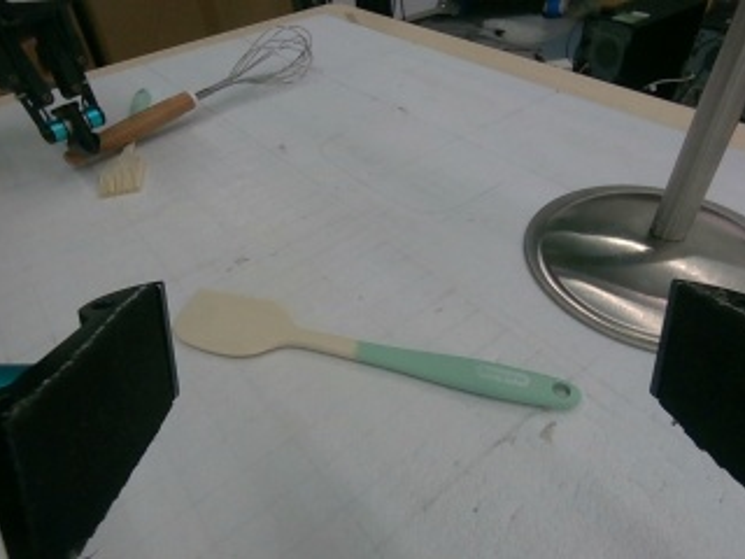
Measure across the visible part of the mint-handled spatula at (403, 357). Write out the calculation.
Real span ~ 20.9 cm
Edge pixels: (181, 316), (579, 390)
Span in pixels = sqrt((579 - 181)**2 + (390 - 316)**2) = 405 px
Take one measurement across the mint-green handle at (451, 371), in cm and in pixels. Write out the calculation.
Real span ~ 10.4 cm
Edge pixels: (356, 351), (577, 398)
Span in pixels = sqrt((577 - 356)**2 + (398 - 351)**2) = 226 px
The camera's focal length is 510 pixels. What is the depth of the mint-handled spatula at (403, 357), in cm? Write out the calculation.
Depth = focal length * real span / span in pixels = 510 * 20.9 / 405 = 26.3 cm
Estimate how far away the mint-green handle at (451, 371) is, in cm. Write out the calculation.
Depth = focal length * real span / span in pixels = 510 * 10.4 / 226 = 23.5 cm
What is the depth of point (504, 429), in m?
0.22
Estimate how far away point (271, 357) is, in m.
0.26
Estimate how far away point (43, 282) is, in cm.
31.7
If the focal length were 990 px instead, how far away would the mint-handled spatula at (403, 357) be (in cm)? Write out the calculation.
Depth = focal length * real span / span in pixels = 990 * 20.9 / 405 = 51.1 cm
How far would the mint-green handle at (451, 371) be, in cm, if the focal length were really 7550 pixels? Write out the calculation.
Depth = focal length * real span / span in pixels = 7550 * 10.4 / 226 = 347.4 cm
